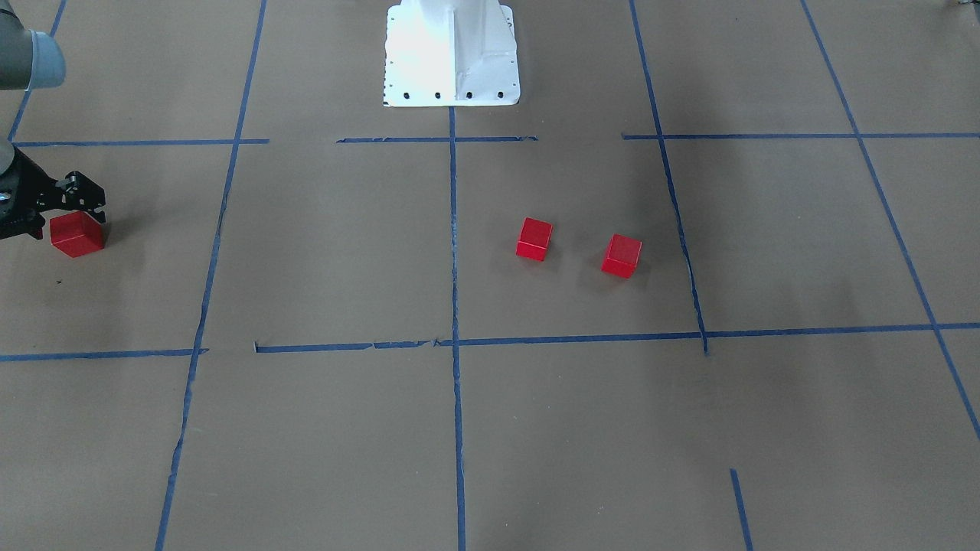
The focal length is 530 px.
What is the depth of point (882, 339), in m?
0.871
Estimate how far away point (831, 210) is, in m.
0.969
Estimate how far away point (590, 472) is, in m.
0.761
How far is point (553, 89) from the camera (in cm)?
105.9
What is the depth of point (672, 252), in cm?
92.1
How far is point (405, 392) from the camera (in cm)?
80.1
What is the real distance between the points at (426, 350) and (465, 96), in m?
0.507
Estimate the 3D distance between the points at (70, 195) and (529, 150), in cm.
73.2
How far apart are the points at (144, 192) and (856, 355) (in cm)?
122.6
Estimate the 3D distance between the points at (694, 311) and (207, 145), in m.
0.911
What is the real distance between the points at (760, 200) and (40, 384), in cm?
121.4
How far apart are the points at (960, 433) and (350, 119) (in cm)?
114.3
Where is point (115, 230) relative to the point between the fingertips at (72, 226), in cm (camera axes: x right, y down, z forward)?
2.2, 0.0, 6.5
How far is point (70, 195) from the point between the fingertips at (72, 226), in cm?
7.6
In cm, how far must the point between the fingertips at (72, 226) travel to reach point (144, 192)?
12.9
